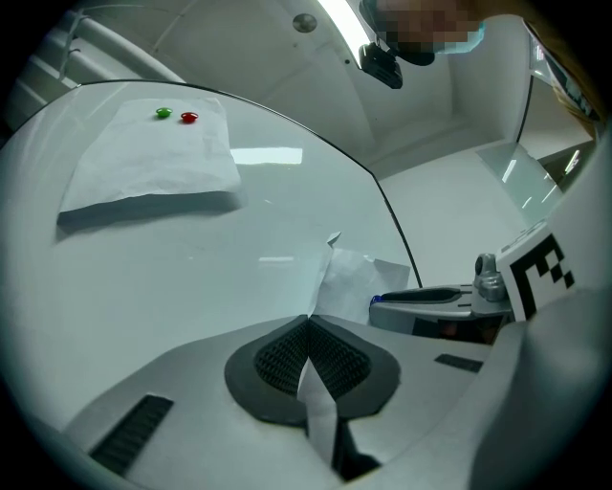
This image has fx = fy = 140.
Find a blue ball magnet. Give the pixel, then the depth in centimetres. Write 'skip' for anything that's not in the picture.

skip

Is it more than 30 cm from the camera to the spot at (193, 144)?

No.

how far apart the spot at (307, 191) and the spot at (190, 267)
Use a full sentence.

The real-world distance between the spot at (307, 191) and the spot at (190, 267) is approximately 18.5 cm.

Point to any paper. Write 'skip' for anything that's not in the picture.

(352, 282)

